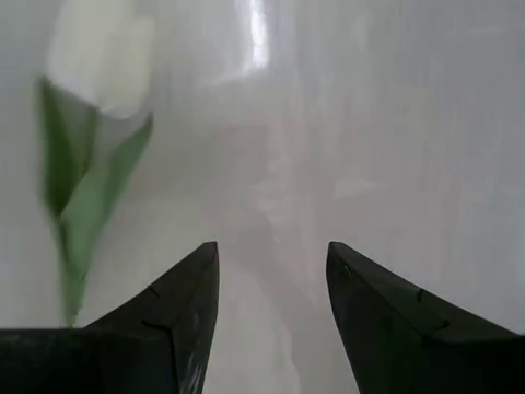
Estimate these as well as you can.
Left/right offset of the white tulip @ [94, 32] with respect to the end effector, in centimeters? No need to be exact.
left: 7
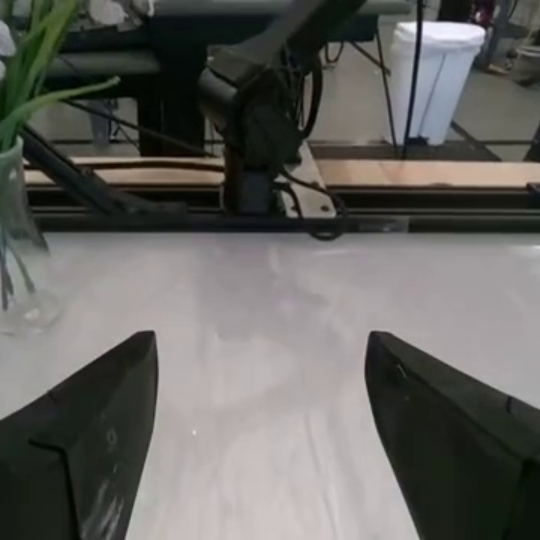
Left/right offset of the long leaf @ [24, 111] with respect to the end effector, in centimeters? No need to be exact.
left: 12
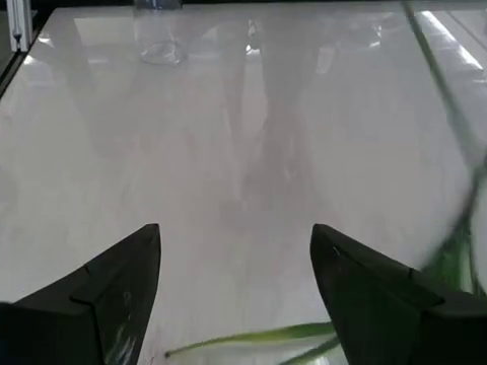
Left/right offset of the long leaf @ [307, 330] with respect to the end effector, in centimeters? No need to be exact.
right: 5
